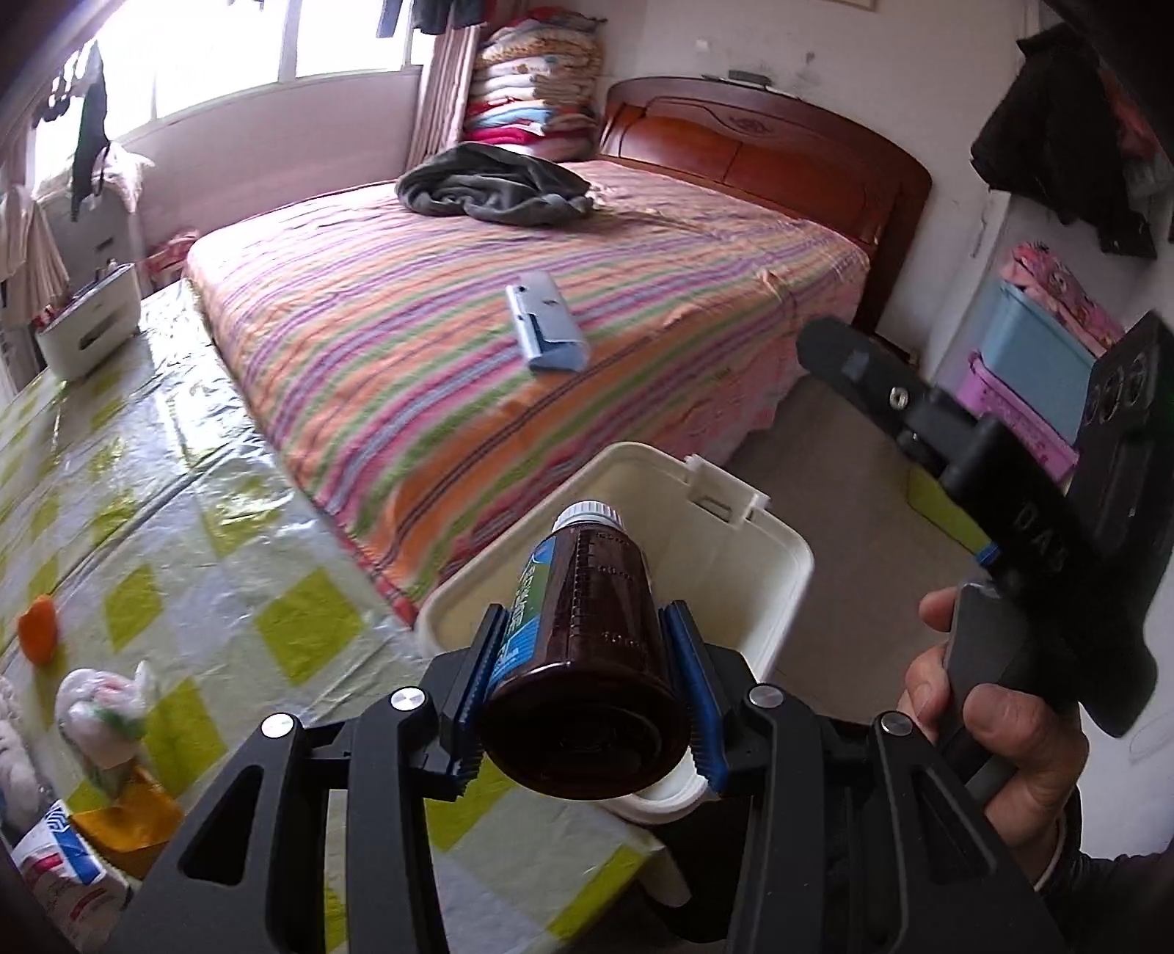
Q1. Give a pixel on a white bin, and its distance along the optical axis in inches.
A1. x=778, y=544, 12 inches

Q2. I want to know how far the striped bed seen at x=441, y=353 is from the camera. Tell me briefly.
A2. Approximately 15 inches.

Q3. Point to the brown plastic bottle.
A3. x=595, y=588

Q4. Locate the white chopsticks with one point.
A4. No white chopsticks in view, so I can't say.

